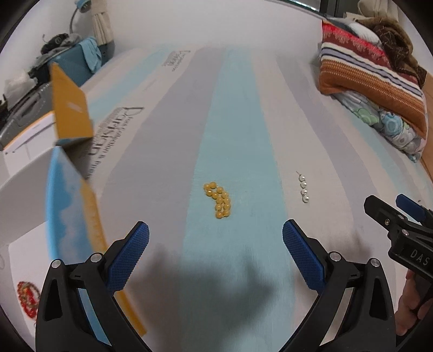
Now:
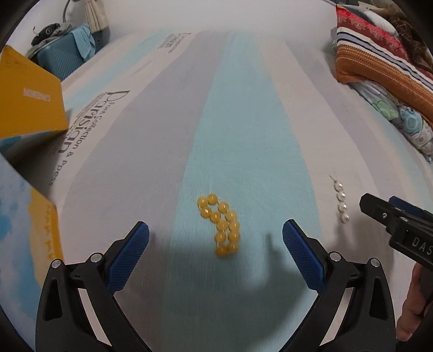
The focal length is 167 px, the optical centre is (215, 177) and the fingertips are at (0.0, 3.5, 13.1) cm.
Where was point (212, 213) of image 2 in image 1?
[213, 193]
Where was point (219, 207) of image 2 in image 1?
[217, 190]
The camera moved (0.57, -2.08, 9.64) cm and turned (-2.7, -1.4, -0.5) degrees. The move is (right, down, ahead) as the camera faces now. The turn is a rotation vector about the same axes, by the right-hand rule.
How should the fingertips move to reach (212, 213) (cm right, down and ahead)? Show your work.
Match in image 1: (213, 193)
Lens distortion: small
With the camera's turn undone = (213, 193) rotated by (2.7, 1.4, 0.5) degrees = (217, 185)
Shift in y = 185 - 213 = -28 px
Pixels from centre = 185 - 177 = 8 px
Depth = (focal length * move down - pixels from centre * move ahead) / shift = (167 * (-2.08) - 8 * 9.64) / (-28) = (-347.36 - 77.12) / (-28) = -424.48 / (-28) = 15.2 cm
Right of the camera = (x - centre x) * depth / focal length = (212 - 215) * 15.2 / 167 = -0.3 cm
Down from the camera = (y - centre y) * depth / focal length = (213 - 177) * 15.2 / 167 = 3.3 cm
Offset = (right, down, depth) - fingertips = (-0.3, 3.3, 15.2) - (0.0, 3.5, 13.1) = (-0.3, -0.2, 2.1) cm
Between the fingers? no
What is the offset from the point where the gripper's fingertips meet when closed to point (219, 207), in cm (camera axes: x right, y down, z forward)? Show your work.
Match in image 1: (217, 190)
Lens distortion: small
With the camera's turn undone = (217, 190) rotated by (2.7, 1.4, 0.5) degrees = (221, 182)
Shift in y = 182 - 207 = -25 px
Pixels from centre = 182 - 177 = 5 px
Depth = (focal length * move down - pixels from centre * move ahead) / shift = (167 * (-2.08) - 5 * 9.64) / (-25) = (-347.36 - 48.2) / (-25) = -395.56 / (-25) = 15.8 cm
Right of the camera = (x - centre x) * depth / focal length = (219 - 215) * 15.8 / 167 = 0.4 cm
Down from the camera = (y - centre y) * depth / focal length = (207 - 177) * 15.8 / 167 = 2.8 cm
Offset = (right, down, depth) - fingertips = (0.4, 2.8, 15.8) - (0.0, 3.5, 13.1) = (0.4, -0.7, 2.7) cm
Between the fingers? no
